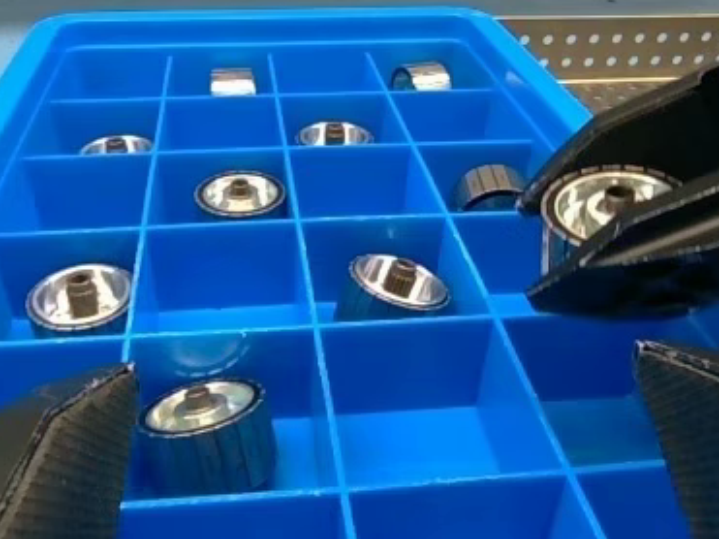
In three-dimensional space, how far apart are the spot at [663, 402] and the spot at [216, 210]? Round it.
9 inches
What's the camera depth reading for the spot at [216, 210]? Round it.
12 inches
How far from the camera would you say the spot at [10, 78] is? Round it.
13 inches
How far away from the viewer does the spot at [24, 491] sit? Round it.
3 inches
